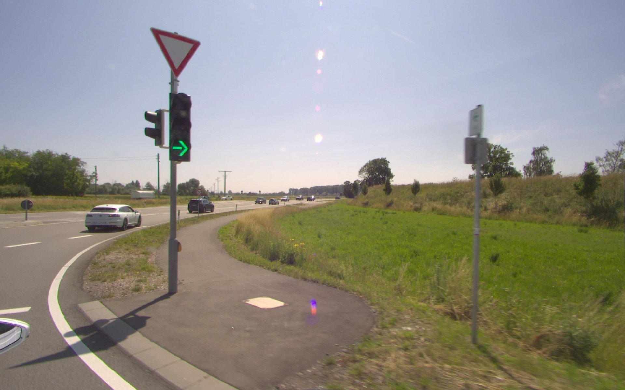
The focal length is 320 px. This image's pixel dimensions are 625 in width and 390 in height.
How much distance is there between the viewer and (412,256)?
16.1 meters

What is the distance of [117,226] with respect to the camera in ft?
56.5

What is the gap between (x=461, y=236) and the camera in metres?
25.4

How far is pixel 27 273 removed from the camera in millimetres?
7097

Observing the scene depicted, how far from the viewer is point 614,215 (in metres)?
32.2

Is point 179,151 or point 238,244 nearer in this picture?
point 179,151

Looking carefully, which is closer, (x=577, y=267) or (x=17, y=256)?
(x=17, y=256)

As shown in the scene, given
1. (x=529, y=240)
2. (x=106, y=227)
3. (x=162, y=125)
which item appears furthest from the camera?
(x=529, y=240)

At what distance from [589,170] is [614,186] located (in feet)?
15.5

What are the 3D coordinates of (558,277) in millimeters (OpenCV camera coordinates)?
(9673, 2896, 12588)

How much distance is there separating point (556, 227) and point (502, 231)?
33.5 ft

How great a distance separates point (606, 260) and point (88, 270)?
71.7 ft

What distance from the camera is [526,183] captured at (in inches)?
1834

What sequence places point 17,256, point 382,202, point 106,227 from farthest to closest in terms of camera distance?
point 382,202 > point 106,227 > point 17,256

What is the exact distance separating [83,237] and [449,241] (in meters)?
21.2

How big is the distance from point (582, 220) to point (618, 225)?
10.2ft

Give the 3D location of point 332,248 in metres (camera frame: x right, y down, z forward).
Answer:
(1.09, 2.52, 17.53)

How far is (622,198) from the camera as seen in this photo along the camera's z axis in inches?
1311

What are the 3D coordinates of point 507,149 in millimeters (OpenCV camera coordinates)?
(39200, -9862, 64341)

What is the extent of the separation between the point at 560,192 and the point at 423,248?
34.3m

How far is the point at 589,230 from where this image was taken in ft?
93.3

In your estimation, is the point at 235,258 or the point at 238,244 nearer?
the point at 235,258

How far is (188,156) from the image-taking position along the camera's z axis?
18.5 feet
